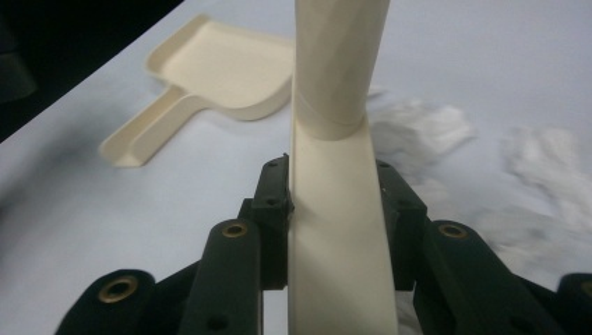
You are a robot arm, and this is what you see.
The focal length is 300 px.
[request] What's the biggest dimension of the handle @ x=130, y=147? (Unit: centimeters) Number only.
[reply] 8.3
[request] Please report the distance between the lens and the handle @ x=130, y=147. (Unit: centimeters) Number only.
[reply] 23.7
